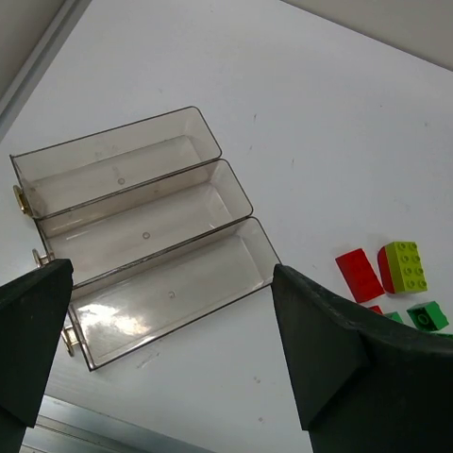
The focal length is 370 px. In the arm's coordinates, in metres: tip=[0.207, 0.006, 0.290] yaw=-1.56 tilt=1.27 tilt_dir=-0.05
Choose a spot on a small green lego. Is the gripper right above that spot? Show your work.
Small green lego: pixel (427, 316)
Going straight down, the gripper lands at: (130, 338)
Offset right in the picture: about 0.359 m
Offset up in the picture: about 0.030 m
Picture right, in the arm's axes = (cos(yaw), sin(yaw)) = (cos(-1.56), sin(-1.56)) = (0.011, -1.000)
Picture up, in the arm's axes = (-sin(yaw), cos(yaw)) = (1.000, 0.011)
Move = offset right * picture right + offset up * picture up = 0.359 * (0.011, -1.000) + 0.030 * (1.000, 0.011) = (0.034, -0.359) m
Goal = tip + move = (0.207, 0.006) + (0.034, -0.359) = (0.241, -0.353) m
Distance to move = sqrt(0.034^2 + (-0.359)^2) = 0.361 m
Lined up (within 0.02 m)? 0.361 >= 0.02, so no
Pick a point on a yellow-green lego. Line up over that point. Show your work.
Yellow-green lego: pixel (406, 269)
Going straight down, the gripper lands at: (130, 338)
Offset right in the picture: about 0.328 m
Offset up in the picture: about 0.084 m
Picture right, in the arm's axes = (cos(yaw), sin(yaw)) = (cos(-1.56), sin(-1.56)) = (0.011, -1.000)
Picture up, in the arm's axes = (-sin(yaw), cos(yaw)) = (1.000, 0.011)
Move = offset right * picture right + offset up * picture up = 0.328 * (0.011, -1.000) + 0.084 * (1.000, 0.011) = (0.088, -0.327) m
Goal = tip + move = (0.207, 0.006) + (0.088, -0.327) = (0.295, -0.321) m
Distance to move = sqrt(0.088^2 + (-0.327)^2) = 0.339 m
Lined up already (within 0.02 m)? 0.339 >= 0.02, so no
